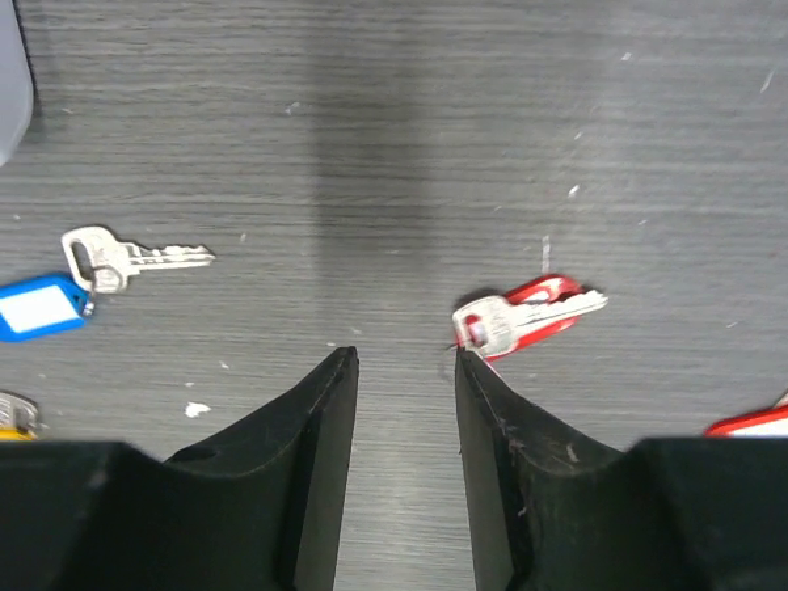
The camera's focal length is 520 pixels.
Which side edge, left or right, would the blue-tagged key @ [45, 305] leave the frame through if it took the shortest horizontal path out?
left
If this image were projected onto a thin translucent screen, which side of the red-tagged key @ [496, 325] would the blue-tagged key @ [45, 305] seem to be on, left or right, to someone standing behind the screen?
right
